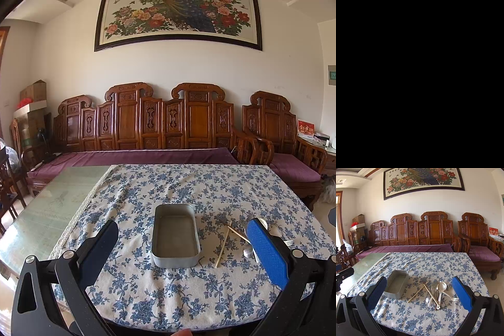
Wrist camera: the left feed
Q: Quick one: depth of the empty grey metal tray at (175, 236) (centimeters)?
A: 45.3 cm
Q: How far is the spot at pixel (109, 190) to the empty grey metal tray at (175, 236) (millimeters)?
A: 403 mm
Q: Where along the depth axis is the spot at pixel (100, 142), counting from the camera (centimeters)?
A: 159.5 cm
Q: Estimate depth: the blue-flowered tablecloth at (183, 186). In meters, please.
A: 0.719 m
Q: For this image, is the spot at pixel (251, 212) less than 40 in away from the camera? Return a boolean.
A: true
